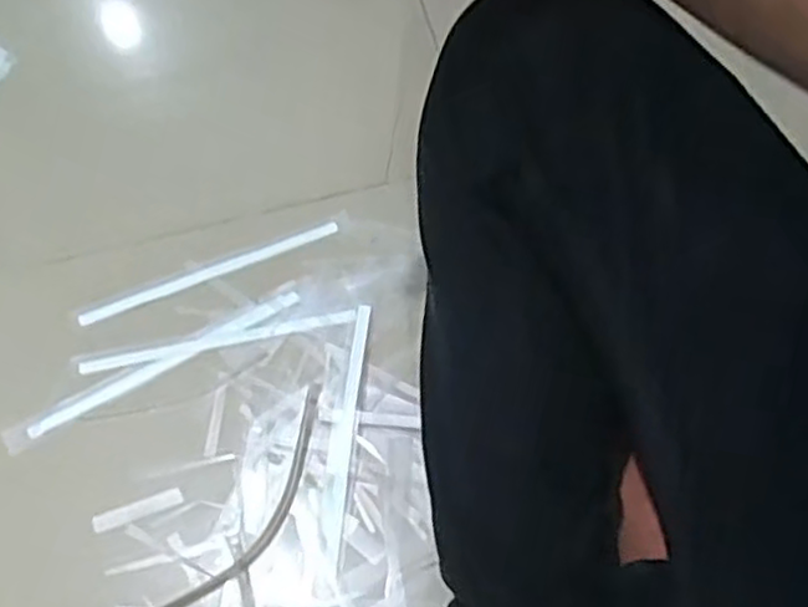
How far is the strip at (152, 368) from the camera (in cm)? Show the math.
Opposite edges: (4, 445), (292, 291)
Real span ≈ 26.1 cm
Span in the image = sqrt((292 - 4)^2 + (445 - 291)^2) = 327 px
Focal length ≈ 840 px
Depth = focal length * real span / span in the image = 840 * 26.1 / 327 = 67.0 cm
